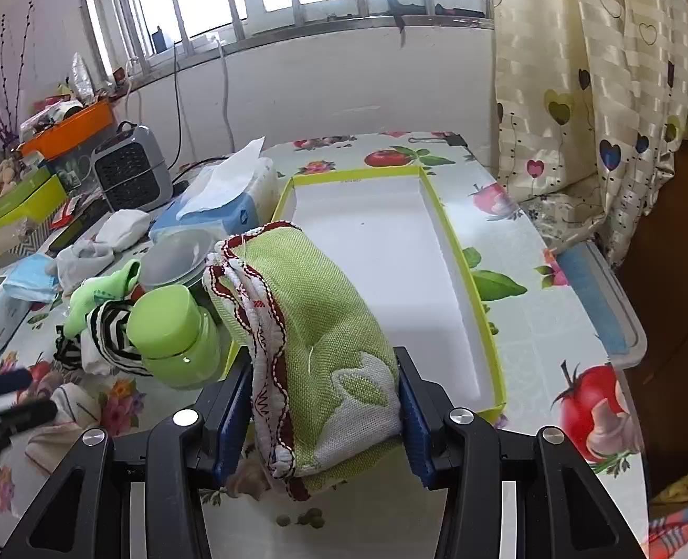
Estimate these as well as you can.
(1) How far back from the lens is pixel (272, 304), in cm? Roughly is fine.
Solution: About 11 cm
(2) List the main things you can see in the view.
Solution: A green folded cloth held by black gripper jaws, a white tray with a yellow rim, a green-lidded jar, a pack of tissues, a grey boxy device, a patterned tablecloth and a curtain with hearts.
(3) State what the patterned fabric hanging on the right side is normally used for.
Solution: Covering a window
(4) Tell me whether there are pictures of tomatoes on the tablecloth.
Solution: Yes, the tablecloth has tomatoes printed on it.
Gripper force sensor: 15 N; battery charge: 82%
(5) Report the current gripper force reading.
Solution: 15 N
